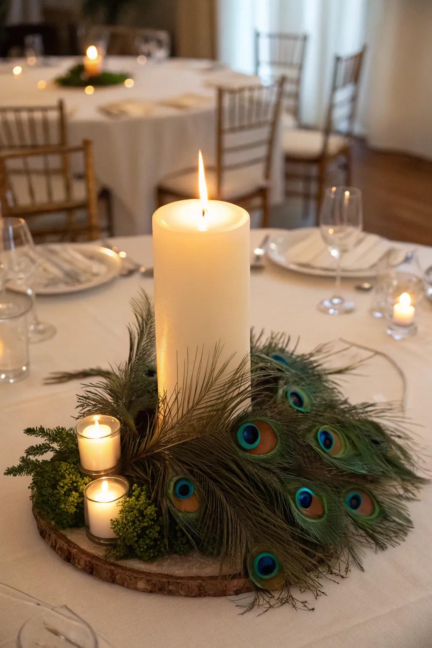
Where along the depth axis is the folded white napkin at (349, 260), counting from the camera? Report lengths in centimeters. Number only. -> 194.4
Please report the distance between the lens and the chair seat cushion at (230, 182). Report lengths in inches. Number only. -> 141.7
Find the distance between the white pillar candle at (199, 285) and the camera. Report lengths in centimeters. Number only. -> 126.8
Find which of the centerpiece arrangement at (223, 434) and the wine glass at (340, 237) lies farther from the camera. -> wine glass
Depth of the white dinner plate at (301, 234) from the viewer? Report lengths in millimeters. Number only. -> 2068
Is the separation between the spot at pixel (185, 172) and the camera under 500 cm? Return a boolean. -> True
